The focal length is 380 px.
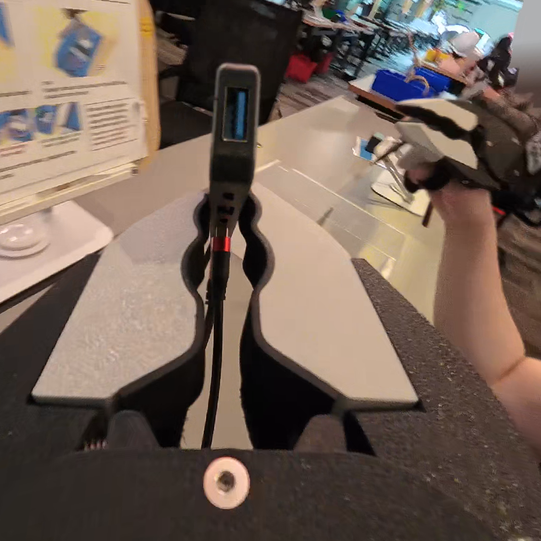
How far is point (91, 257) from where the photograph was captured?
90 mm

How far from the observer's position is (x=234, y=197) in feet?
0.323

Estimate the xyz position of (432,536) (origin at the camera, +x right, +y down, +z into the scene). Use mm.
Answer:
(19, 30, 53)

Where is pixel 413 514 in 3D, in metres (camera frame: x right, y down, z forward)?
(0.017, 0.029, 0.054)

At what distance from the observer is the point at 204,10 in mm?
1515

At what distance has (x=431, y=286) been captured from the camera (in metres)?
0.820

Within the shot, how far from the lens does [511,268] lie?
2.724m

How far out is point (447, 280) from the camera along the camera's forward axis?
1.775 ft

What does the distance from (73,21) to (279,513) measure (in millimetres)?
454

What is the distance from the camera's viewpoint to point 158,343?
2.87 inches

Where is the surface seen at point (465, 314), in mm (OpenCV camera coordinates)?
(250, 47, 540)

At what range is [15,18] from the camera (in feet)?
0.950

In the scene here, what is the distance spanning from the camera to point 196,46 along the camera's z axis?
157.5 cm
